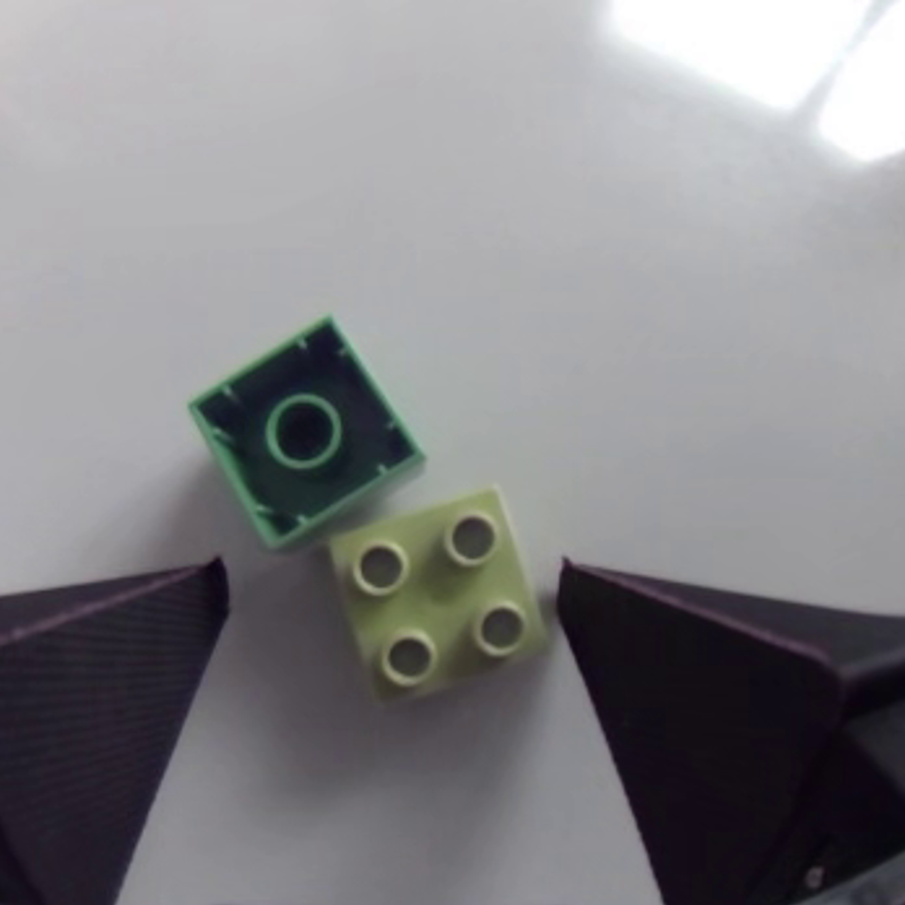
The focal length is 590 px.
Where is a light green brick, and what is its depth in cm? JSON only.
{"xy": [440, 596], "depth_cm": 9.6}
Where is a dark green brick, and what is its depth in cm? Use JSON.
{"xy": [308, 430], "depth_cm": 10.8}
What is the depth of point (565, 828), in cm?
10.2
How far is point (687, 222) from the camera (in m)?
0.133
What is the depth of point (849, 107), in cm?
14.5
